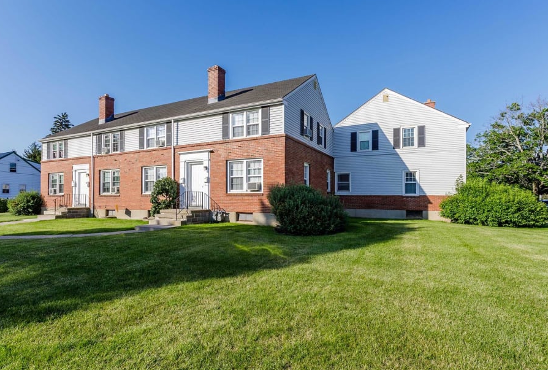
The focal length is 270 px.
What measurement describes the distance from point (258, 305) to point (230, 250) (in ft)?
9.37

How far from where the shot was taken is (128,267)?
464 centimetres

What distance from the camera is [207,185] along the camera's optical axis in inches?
523

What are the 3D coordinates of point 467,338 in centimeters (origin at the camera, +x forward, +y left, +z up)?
(256, -186, -148)

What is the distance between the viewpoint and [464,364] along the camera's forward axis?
219cm

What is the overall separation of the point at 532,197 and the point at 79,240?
58.3 feet

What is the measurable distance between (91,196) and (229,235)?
13872 millimetres

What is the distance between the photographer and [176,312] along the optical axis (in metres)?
3.03

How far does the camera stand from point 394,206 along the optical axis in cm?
1691

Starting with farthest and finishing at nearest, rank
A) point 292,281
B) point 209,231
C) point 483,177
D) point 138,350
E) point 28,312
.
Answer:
point 483,177, point 209,231, point 292,281, point 28,312, point 138,350

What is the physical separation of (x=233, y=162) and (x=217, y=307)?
10.2 meters

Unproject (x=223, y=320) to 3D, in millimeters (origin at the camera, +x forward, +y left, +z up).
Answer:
(2847, 550, -1469)

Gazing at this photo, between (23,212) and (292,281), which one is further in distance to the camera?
(23,212)

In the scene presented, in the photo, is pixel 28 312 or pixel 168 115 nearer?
pixel 28 312

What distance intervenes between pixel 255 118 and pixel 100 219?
1035cm

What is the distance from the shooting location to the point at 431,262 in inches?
206

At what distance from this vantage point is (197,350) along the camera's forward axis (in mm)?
2319

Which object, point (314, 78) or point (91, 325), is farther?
point (314, 78)

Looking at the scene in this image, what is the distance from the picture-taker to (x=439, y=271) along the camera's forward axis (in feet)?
15.3

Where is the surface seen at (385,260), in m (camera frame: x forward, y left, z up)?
(5.34, -2.23, -1.51)

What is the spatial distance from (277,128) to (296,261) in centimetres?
790

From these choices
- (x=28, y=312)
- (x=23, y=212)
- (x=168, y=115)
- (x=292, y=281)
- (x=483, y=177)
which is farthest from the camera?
(x=483, y=177)

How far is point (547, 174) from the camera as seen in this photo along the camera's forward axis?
20916 mm
